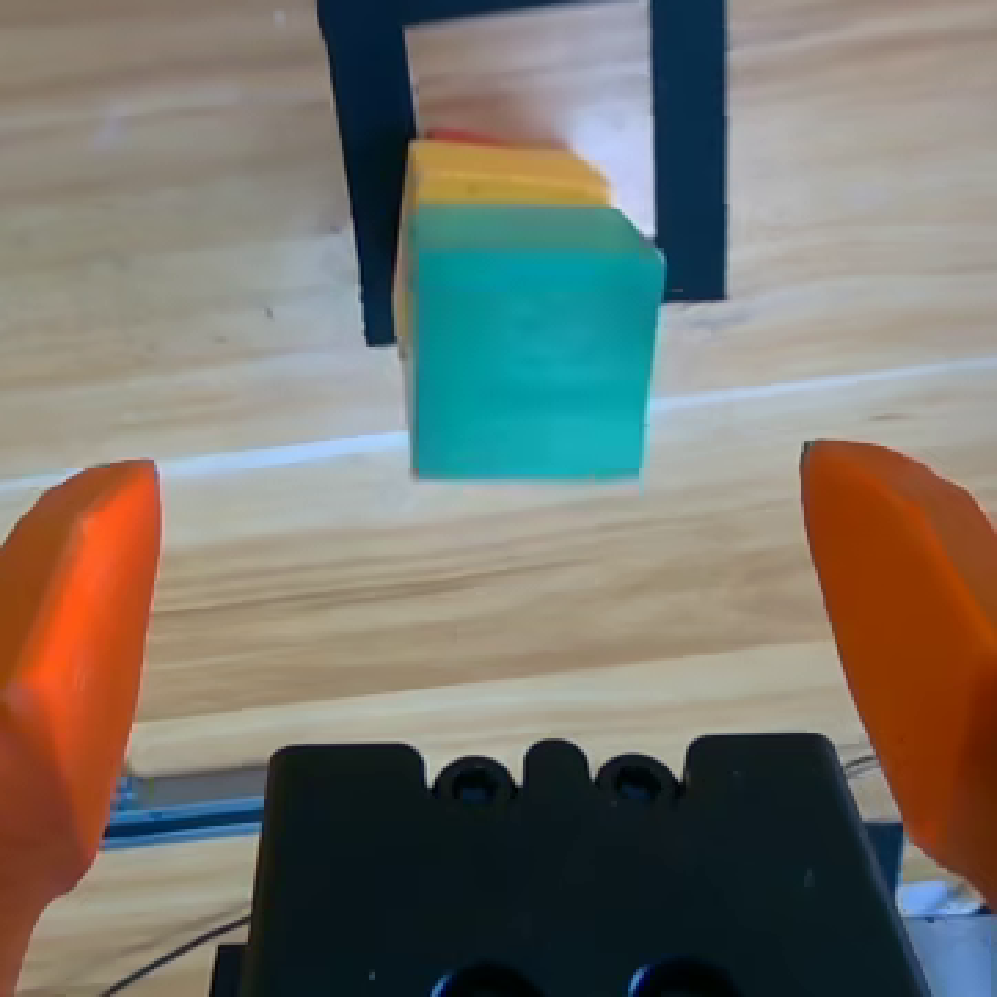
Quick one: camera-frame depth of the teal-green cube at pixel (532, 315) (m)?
0.18 meters.
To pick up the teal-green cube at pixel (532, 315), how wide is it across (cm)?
4 centimeters.
